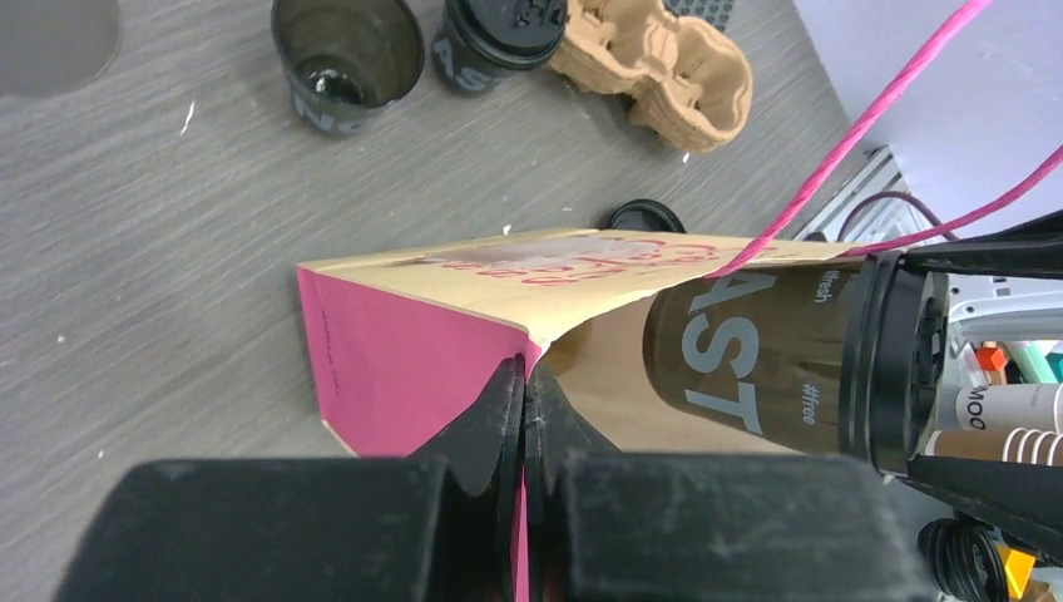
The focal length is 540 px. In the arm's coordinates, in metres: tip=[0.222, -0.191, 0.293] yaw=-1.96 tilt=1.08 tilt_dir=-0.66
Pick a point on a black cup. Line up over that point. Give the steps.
Black cup: at (349, 43)
Where the gripper would land: (355, 377)
Offset right in the image ≈ -0.023 m
Offset up in the image ≈ 0.234 m
Image right, in the arm's axes = (cos(yaw), sin(yaw)) = (cos(-1.96), sin(-1.96)) = (-0.379, -0.925)
Image up, in the arm's axes = (-sin(yaw), cos(yaw)) = (0.925, -0.379)
Move = offset right × image right + offset up × image up = -0.023 × (-0.379, -0.925) + 0.234 × (0.925, -0.379) = (0.225, -0.067) m
Goal = tip + move = (0.222, -0.191) + (0.225, -0.067) = (0.447, -0.258) m
Length of the move = √(0.225² + (-0.067)²) = 0.235 m
Lined up to begin with (within 0.02 m)? 0.235 ≥ 0.02, so no
